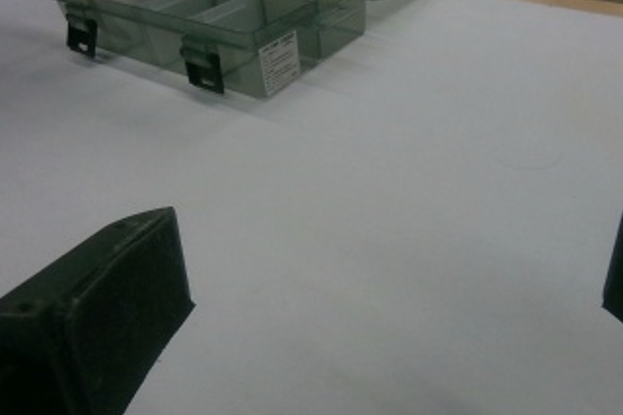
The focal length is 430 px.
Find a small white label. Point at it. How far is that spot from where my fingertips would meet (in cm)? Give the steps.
Where the fingertips would meet: pixel (398, 256), depth ≈ 11.2 cm
Small white label: pixel (279, 53), depth ≈ 25.6 cm
Forward = object depth - fingertip depth = 25.6 - 11.2 = 14.4 cm
Right of the fingertips ≈ -6.1 cm
Down from the fingertips ≈ -11.4 cm
Distance = √(forward² + right² + down²) = √(14.4² + (-6.1)² + (-11.4)²) = 19.4 cm
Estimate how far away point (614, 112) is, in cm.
25.0
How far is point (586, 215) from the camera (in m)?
0.191
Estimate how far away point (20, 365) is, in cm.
5.4
